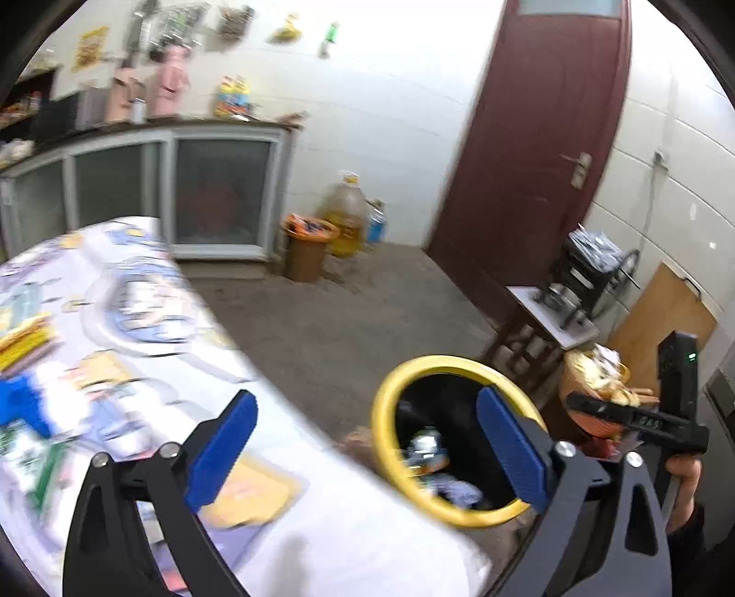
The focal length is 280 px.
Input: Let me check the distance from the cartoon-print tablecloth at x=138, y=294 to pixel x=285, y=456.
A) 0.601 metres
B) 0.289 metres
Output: B) 0.289 metres
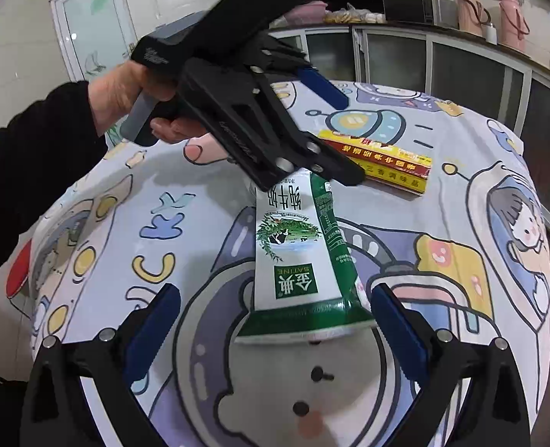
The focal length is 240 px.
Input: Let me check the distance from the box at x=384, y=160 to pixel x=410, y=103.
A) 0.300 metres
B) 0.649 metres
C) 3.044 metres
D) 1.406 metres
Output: A) 0.300 metres
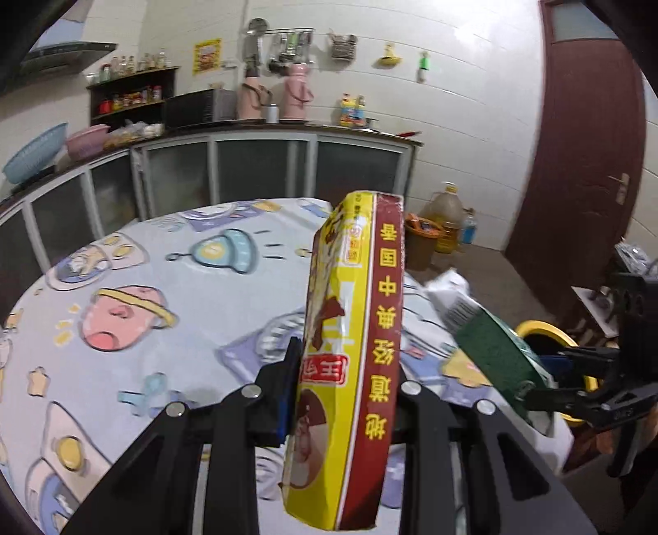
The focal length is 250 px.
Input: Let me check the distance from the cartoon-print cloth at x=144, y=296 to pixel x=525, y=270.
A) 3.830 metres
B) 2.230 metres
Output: B) 2.230 metres
